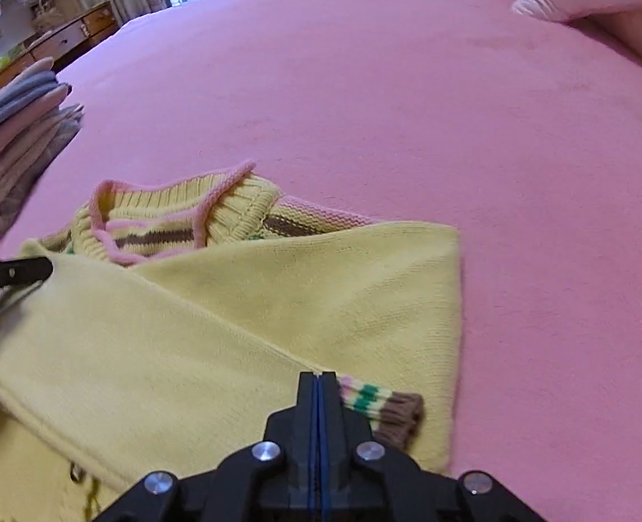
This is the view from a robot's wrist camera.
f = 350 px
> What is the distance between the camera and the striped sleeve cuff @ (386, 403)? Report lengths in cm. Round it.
Roughly 10 cm.
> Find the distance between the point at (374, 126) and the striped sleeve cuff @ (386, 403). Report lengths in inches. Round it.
It's about 8 in.
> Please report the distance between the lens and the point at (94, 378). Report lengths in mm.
The point at (94, 378) sits about 126 mm away.
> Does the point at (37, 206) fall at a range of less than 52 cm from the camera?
yes
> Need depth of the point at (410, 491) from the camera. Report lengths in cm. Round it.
Estimated at 6 cm.
